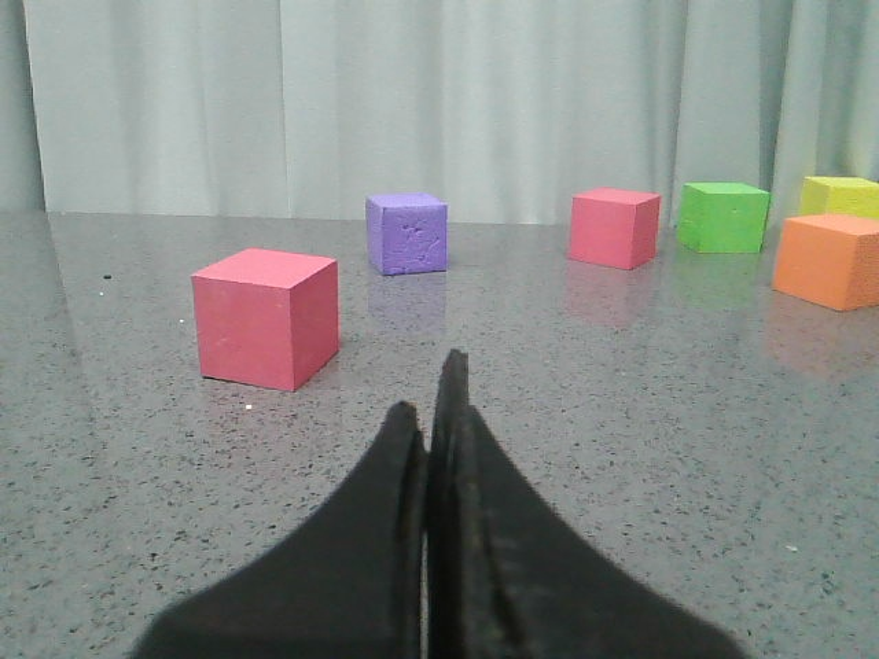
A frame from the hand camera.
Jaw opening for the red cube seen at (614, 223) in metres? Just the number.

0.079

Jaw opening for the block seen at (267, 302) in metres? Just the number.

0.081

